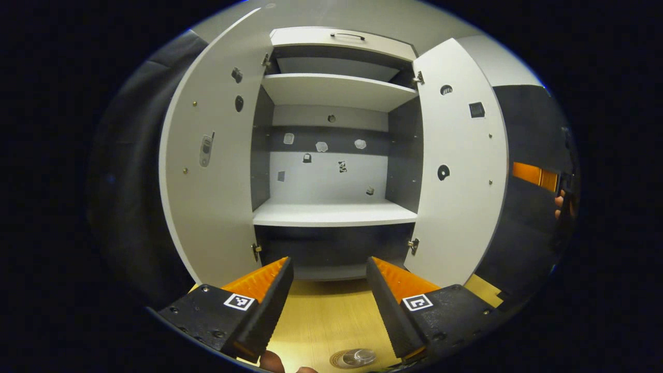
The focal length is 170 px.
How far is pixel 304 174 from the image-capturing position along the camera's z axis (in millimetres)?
640

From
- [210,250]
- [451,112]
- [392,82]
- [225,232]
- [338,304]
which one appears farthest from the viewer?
[392,82]

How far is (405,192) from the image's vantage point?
51.5 centimetres

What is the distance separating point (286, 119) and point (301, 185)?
30.8 centimetres

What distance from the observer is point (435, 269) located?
0.287 m

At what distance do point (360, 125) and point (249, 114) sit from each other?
456 mm

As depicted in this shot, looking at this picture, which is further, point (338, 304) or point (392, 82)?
point (392, 82)

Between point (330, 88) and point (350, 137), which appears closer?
point (330, 88)

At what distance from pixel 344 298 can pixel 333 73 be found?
96.1 cm

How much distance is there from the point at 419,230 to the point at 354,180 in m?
0.363

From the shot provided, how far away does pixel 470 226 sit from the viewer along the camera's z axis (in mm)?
225

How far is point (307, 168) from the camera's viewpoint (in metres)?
0.637

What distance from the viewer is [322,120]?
0.608m

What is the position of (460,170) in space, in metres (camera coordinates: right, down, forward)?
(0.268, -0.045, 0.266)

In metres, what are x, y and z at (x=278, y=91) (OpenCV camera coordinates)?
(-0.177, -0.373, 0.449)

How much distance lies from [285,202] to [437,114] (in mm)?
571

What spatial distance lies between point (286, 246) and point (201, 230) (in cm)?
41.1

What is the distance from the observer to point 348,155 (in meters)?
0.648

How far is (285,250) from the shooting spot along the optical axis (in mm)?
508

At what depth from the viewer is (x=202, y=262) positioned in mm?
147

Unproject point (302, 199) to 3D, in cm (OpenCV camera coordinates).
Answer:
(-11.5, 4.6, 65.8)

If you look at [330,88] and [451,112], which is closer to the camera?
[451,112]

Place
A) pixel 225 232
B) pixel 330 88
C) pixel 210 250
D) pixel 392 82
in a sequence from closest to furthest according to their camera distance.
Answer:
pixel 210 250, pixel 225 232, pixel 330 88, pixel 392 82
